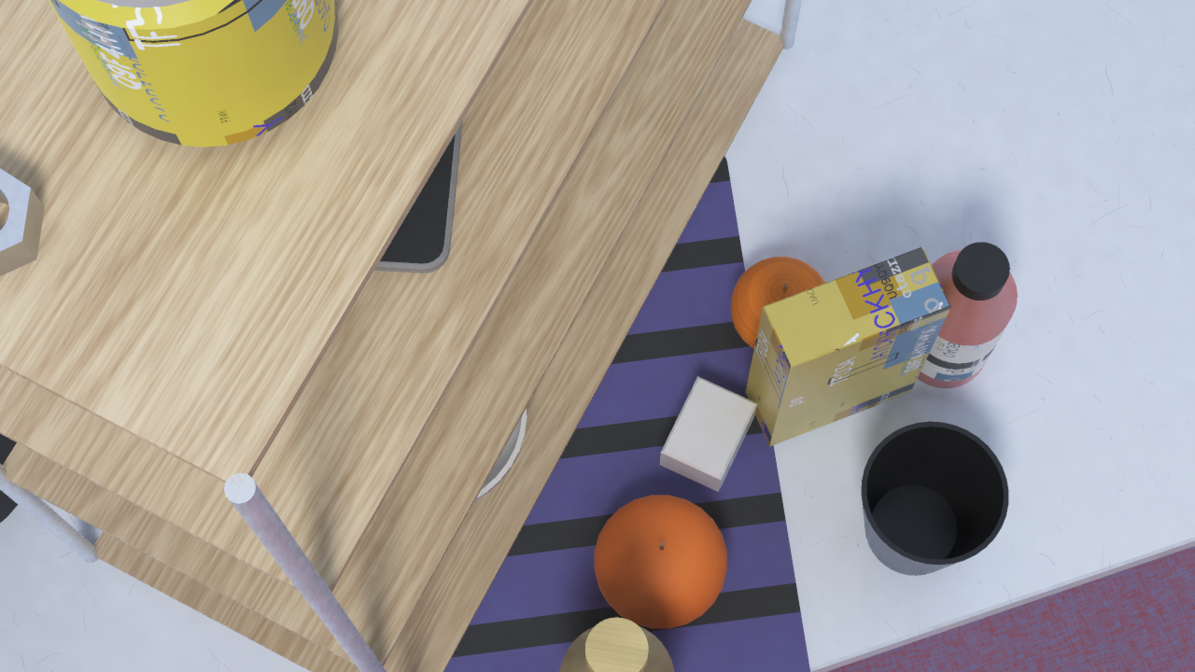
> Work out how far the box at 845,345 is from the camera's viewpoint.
about 107.3 cm
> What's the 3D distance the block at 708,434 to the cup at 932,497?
about 14.2 cm
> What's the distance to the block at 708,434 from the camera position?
about 119.1 cm
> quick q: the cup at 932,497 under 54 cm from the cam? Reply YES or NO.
NO
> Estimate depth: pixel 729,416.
about 119.5 cm
